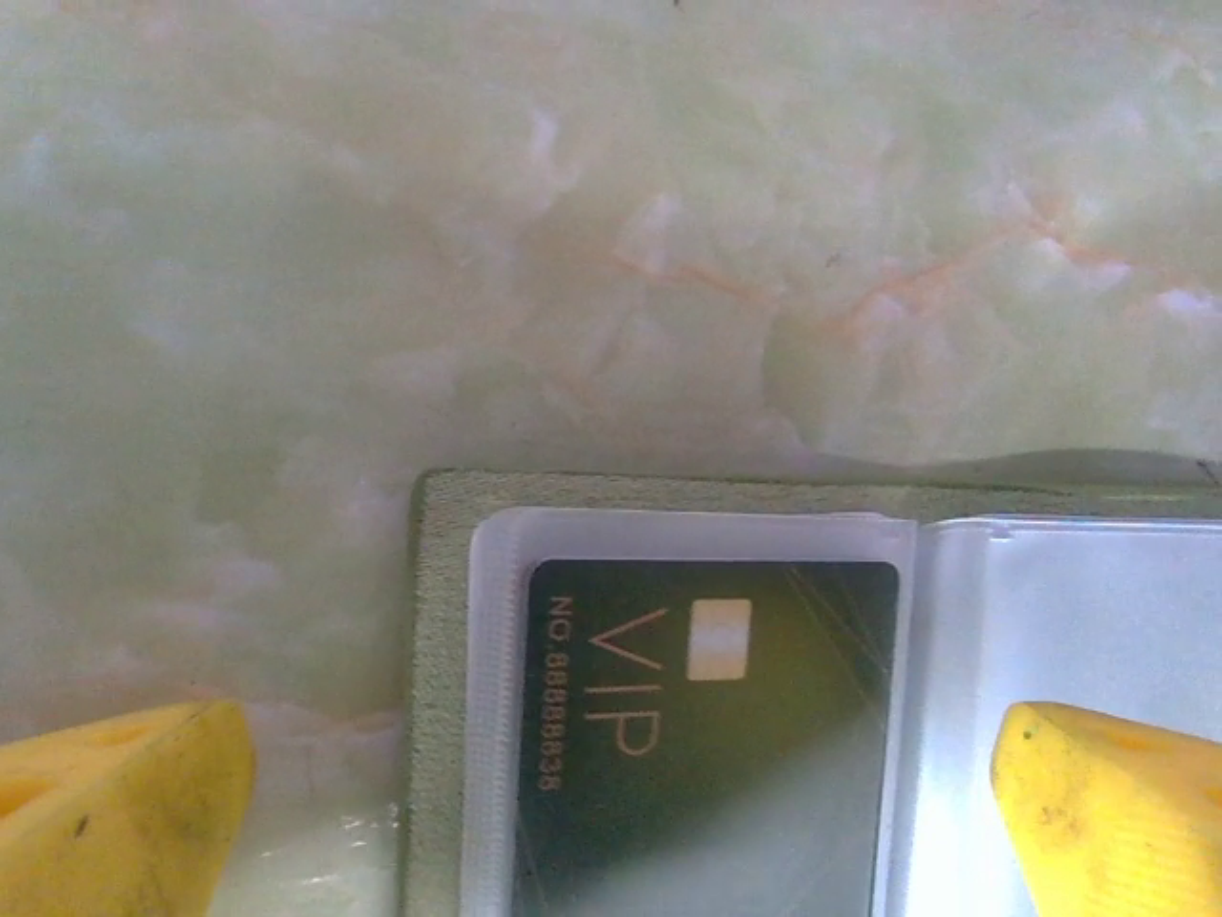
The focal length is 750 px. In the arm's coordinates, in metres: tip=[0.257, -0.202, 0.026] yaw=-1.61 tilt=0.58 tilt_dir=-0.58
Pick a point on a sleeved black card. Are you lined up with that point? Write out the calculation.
Sleeved black card: at (764, 738)
Where the gripper would land: (609, 682)
Error right in the picture ≈ 0.023 m
Error up in the picture ≈ -0.010 m
Picture right, in the arm's axes = (cos(yaw), sin(yaw)) = (cos(-1.61), sin(-1.61)) = (-0.039, -0.999)
Picture up, in the arm's axes = (-sin(yaw), cos(yaw)) = (0.999, -0.039)
Move = error right * picture right + error up * picture up = 0.023 * (-0.039, -0.999) + (-0.010) * (0.999, -0.039) = (-0.011, -0.023) m
Target = tip + move = (0.257, -0.202) + (-0.011, -0.023) = (0.246, -0.225) m
Distance to move = sqrt((-0.011)^2 + (-0.023)^2) = 0.025 m
Lined up (within 0.02 m)? 0.025 >= 0.02, so no
